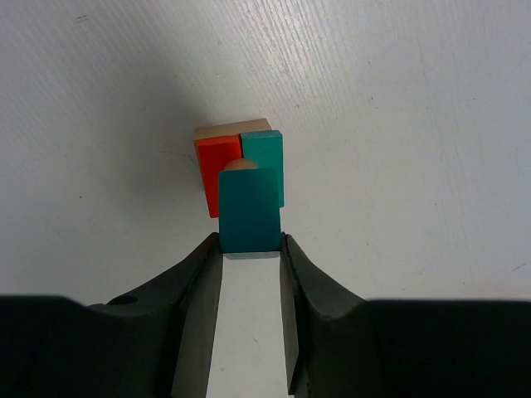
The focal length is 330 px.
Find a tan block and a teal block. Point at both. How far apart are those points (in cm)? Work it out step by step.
Tan block: at (259, 124), depth ≈ 21.4 cm
Teal block: at (250, 211), depth ≈ 13.4 cm
Offset in the image plane ≈ 5.5 cm
Depth offset = 21.4 - 13.4 = 8.0 cm
Straight-line distance = sqrt(offset in the image plane^2 + depth offset^2) = sqrt(5.5^2 + 8.0^2) = 9.7 cm
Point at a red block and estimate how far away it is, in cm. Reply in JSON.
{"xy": [216, 151], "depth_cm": 19.3}
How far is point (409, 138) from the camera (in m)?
0.248
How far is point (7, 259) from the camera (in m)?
0.246
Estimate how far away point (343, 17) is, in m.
0.202
